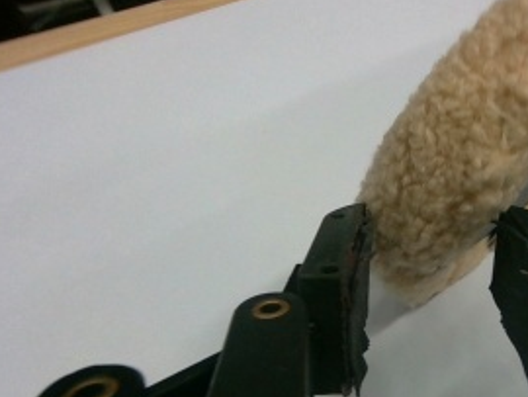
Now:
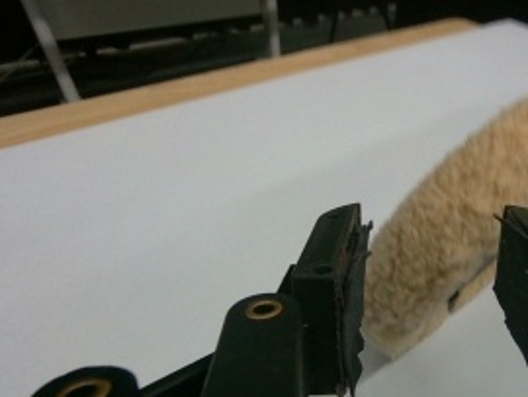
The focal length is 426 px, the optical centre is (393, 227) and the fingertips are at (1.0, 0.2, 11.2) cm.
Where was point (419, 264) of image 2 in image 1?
[435, 183]
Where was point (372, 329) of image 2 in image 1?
[379, 276]
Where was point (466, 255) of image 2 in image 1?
[505, 168]
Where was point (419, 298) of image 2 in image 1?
[437, 232]
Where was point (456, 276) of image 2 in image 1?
[490, 200]
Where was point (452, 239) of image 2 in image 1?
[482, 146]
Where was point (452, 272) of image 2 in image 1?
[484, 194]
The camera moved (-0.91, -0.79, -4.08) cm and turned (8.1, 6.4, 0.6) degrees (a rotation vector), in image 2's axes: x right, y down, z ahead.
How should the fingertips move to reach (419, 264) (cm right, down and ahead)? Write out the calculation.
Match in image 1: (435, 183)
Lens distortion: small
Without the rotation = (435, 183) rotated by (-8.1, -6.4, -0.6) degrees = (387, 243)
Parallax in x = 387 - 419 = -32 px
Pixels from centre = 387 - 393 = -6 px
Depth = (focal length * move right - pixels from centre * move ahead) / parallax = (426 * (-0.91) - (-6) * (-4.08)) / (-32) = (-387.66 - 24.48) / (-32) = -412.14 / (-32) = 12.9 cm
Right of the camera = (x - centre x) * depth / focal length = (419 - 393) * 12.9 / 426 = 0.8 cm
Down from the camera = (y - centre y) * depth / focal length = (264 - 227) * 12.9 / 426 = 1.1 cm
Offset = (right, down, depth) - fingertips = (0.8, 1.1, 12.9) - (1.0, 0.2, 11.2) = (-0.2, 0.9, 1.7) cm
Between the fingers? maybe
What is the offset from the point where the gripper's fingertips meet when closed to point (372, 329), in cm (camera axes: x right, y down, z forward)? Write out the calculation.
Match in image 1: (379, 276)
Lens distortion: small
Without the rotation = (379, 276) rotated by (-8.1, -6.4, -0.6) degrees = (331, 340)
Parallax in x = 331 - 372 = -41 px
Pixels from centre = 331 - 393 = -62 px
Depth = (focal length * move right - pixels from centre * move ahead) / parallax = (426 * (-0.91) - (-62) * (-4.08)) / (-41) = (-387.66 - 252.96) / (-41) = -640.62 / (-41) = 15.6 cm
Right of the camera = (x - centre x) * depth / focal length = (372 - 393) * 15.6 / 426 = -0.8 cm
Down from the camera = (y - centre y) * depth / focal length = (329 - 227) * 15.6 / 426 = 3.7 cm
Offset = (right, down, depth) - fingertips = (-0.8, 3.7, 15.6) - (1.0, 0.2, 11.2) = (-1.8, 3.5, 4.4) cm
Between the fingers? no
